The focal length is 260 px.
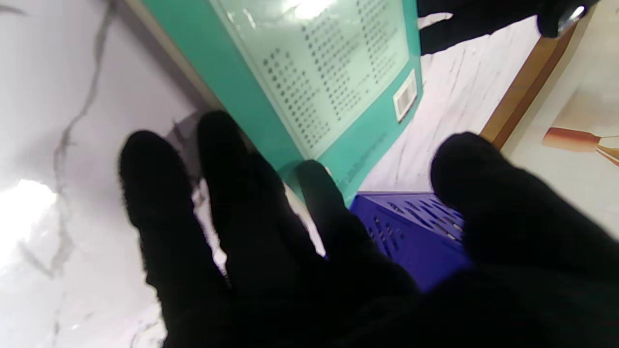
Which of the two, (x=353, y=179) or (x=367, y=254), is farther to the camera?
(x=353, y=179)

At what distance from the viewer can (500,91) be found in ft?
1.765

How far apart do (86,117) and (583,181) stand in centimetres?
70.6

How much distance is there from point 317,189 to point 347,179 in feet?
0.237

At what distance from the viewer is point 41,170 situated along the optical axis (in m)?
0.083

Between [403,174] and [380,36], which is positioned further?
[403,174]

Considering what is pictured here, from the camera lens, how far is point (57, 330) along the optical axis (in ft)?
0.342

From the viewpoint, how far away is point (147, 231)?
8.4 cm

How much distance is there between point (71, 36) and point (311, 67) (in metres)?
0.095

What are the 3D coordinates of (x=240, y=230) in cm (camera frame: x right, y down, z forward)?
(-2.1, 1.9, 9.0)

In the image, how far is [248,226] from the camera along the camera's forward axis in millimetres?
91

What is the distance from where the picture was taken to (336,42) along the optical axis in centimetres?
14.0

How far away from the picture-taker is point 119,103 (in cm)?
9.2

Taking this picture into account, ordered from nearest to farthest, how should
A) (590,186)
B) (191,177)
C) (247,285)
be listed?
1. (247,285)
2. (191,177)
3. (590,186)

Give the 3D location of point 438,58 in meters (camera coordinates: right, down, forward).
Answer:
(0.141, -0.120, 0.271)

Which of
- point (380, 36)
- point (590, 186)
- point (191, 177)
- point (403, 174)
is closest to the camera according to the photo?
point (191, 177)

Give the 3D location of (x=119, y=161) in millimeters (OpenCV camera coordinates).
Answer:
(-64, -4, 92)

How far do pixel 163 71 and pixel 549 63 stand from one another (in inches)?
32.60

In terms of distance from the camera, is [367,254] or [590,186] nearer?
[367,254]

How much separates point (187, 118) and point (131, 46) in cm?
3.1

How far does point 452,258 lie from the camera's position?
0.189 m

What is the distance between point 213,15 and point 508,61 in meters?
0.600

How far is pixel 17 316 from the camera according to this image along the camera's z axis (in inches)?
3.65
